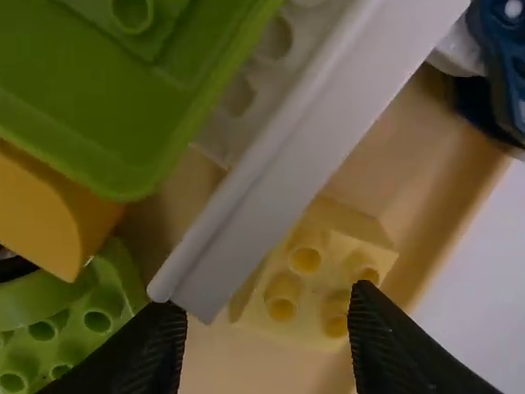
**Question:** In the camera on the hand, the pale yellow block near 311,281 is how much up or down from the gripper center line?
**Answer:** 0.7 cm up

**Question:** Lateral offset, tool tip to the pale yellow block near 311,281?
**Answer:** 1.1 cm to the right

